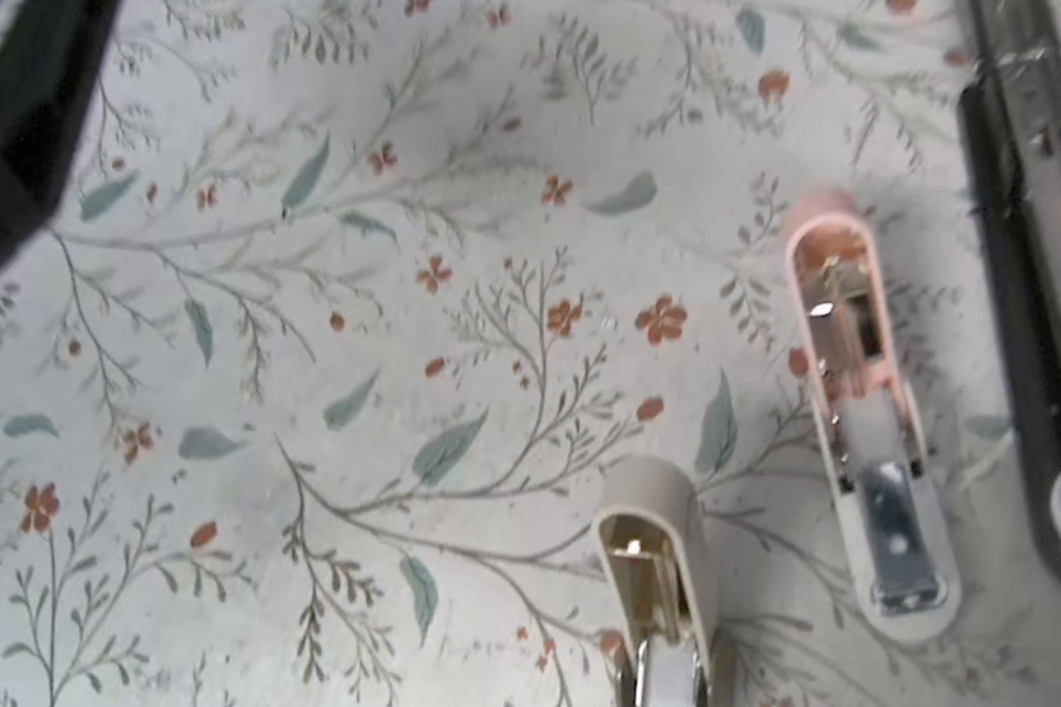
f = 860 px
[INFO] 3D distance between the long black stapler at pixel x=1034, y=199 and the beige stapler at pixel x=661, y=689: 16.2 centimetres.
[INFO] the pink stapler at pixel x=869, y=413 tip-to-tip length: 11.3 centimetres.
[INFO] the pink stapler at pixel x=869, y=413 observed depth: 23.3 centimetres.
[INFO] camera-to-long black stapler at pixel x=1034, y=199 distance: 24.0 centimetres.
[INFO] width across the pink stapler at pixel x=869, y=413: 2.8 centimetres.
